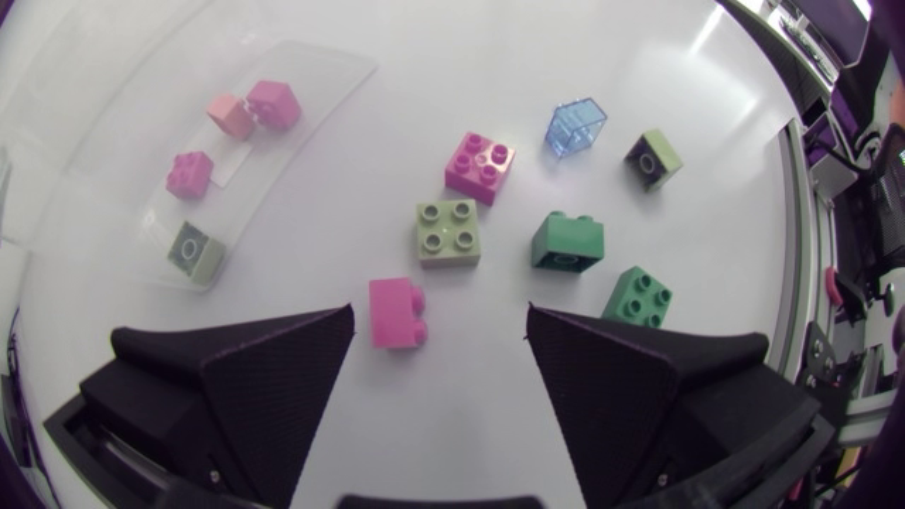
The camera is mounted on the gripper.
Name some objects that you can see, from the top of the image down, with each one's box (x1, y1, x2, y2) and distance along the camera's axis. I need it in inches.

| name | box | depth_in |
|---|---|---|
| pink toy brick | [246, 81, 301, 130] | 7.6 |
| pink toy brick | [206, 93, 255, 140] | 7.4 |
| clear blue toy brick | [546, 98, 607, 157] | 7.0 |
| light green toy brick | [625, 129, 683, 191] | 6.8 |
| pink toy brick | [445, 133, 515, 205] | 7.0 |
| pink toy brick | [165, 151, 214, 199] | 7.2 |
| light green toy brick | [416, 199, 481, 269] | 6.5 |
| dark green toy brick | [532, 211, 604, 273] | 5.8 |
| light green toy brick | [168, 222, 225, 286] | 6.3 |
| dark green toy brick | [602, 266, 672, 328] | 5.7 |
| pink toy brick | [369, 277, 427, 348] | 5.5 |

